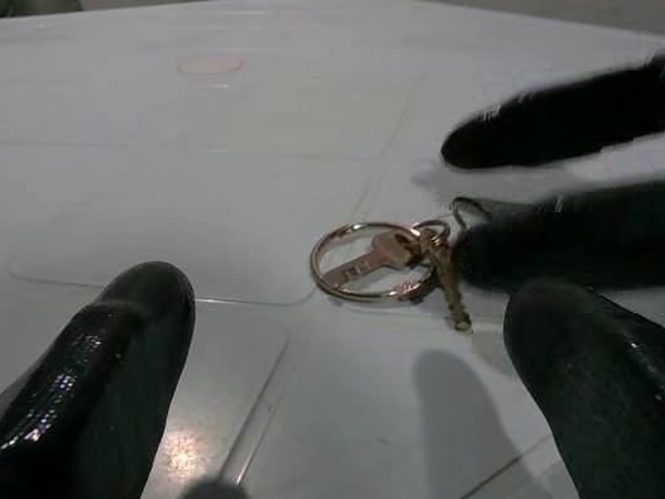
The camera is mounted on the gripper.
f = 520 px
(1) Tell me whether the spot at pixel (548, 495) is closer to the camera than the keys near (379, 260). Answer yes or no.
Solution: yes
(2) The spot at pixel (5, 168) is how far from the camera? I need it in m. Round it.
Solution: 0.23 m
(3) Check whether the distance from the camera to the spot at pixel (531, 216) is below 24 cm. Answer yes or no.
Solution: yes
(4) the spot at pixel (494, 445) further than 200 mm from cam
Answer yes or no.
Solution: no
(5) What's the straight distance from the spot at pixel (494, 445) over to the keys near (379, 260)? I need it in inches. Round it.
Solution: 3 in
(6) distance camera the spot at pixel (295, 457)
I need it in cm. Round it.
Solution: 11 cm
